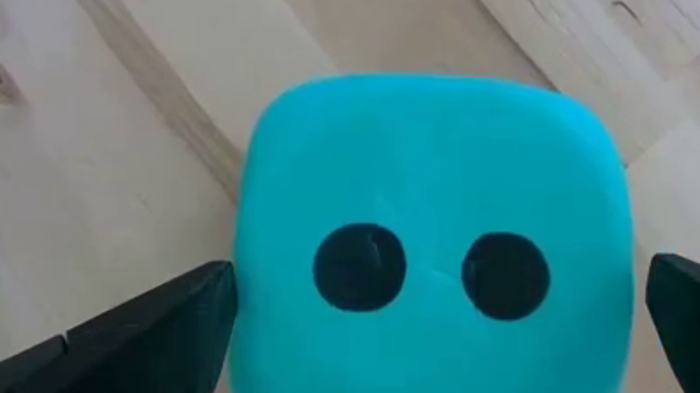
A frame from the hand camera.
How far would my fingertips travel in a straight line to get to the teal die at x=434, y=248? I'd put it at 0.9 centimeters.
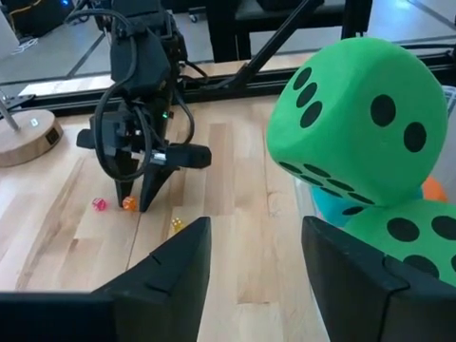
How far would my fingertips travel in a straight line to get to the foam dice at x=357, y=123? I'd put it at 8.1 centimeters.
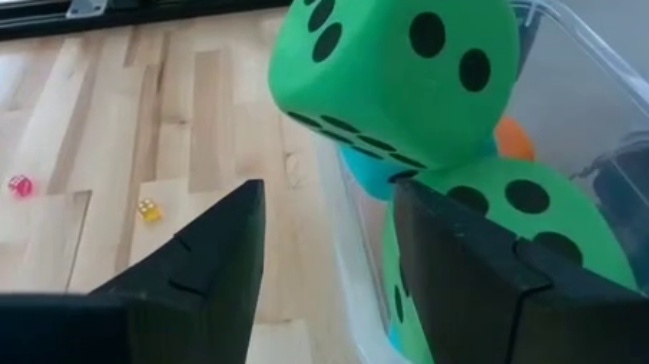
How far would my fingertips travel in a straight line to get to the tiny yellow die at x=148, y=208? I'd put it at 32.0 centimeters.
